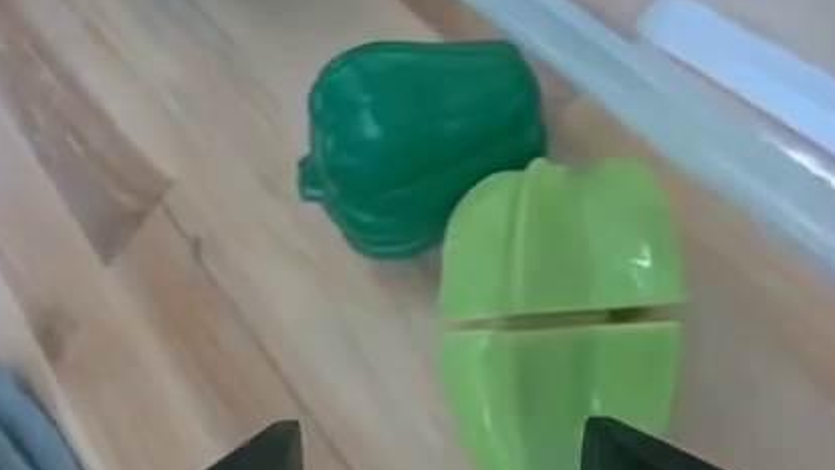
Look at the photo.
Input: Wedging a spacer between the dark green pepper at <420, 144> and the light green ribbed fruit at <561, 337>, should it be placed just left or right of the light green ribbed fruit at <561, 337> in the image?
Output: left
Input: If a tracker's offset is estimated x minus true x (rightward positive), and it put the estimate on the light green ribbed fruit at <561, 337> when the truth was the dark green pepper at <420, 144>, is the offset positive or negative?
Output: positive
